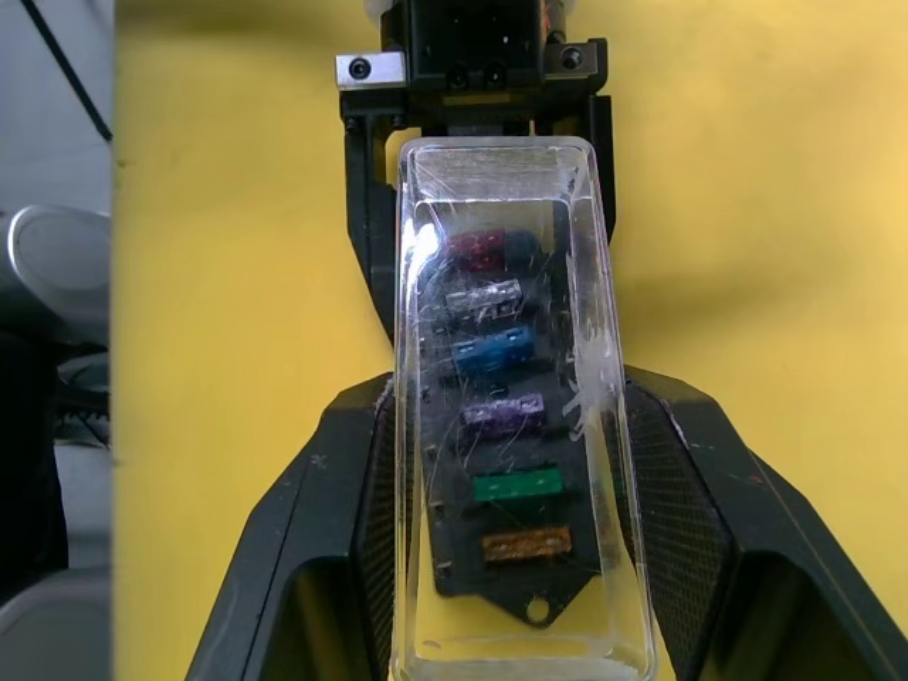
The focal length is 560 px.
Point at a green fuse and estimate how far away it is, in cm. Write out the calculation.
Pixel: (518, 485)
Opposite edges: (475, 490), (562, 480)
Apparent size = sqrt((562 - 475)^2 + (490 - 480)^2) = 88 px
Real size: about 1.6 cm
Depth = focal length * real size / apparent size = 560 * 1.6 / 88 = 10.2 cm
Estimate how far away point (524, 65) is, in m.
0.15
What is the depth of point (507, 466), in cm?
10.3
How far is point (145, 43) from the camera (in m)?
0.23
